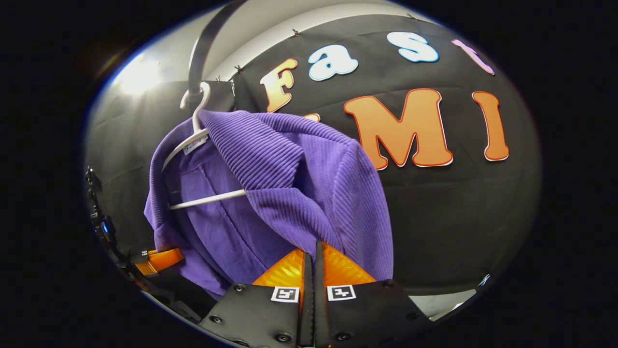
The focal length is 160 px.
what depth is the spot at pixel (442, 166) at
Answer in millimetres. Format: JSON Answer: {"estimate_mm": 396}
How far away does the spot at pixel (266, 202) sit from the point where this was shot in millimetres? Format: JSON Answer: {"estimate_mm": 129}
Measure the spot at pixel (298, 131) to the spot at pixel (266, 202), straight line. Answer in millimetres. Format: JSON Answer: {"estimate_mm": 92}
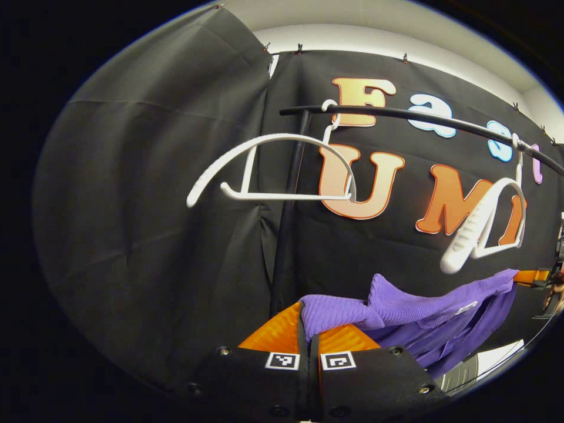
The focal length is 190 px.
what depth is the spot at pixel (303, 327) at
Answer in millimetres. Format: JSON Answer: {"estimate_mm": 93}
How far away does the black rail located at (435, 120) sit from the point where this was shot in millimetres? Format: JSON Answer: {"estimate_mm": 163}
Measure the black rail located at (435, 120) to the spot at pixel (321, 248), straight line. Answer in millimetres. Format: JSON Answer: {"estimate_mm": 749}
